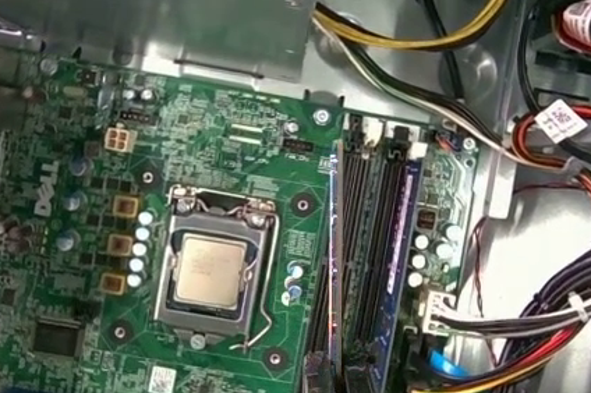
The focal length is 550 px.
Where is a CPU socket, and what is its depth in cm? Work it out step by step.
Location: (223, 236)
Edges: (207, 342), (226, 194)
Span in the image = √((226 − 207)² + (342 − 194)²) = 149 px
Real span ≈ 7.0 cm
Depth = focal length × real span ÷ span in the image = 550 × 7.0 ÷ 149 = 25.8 cm
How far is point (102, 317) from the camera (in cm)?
26.2
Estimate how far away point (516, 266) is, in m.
0.28
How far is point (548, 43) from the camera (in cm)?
25.7
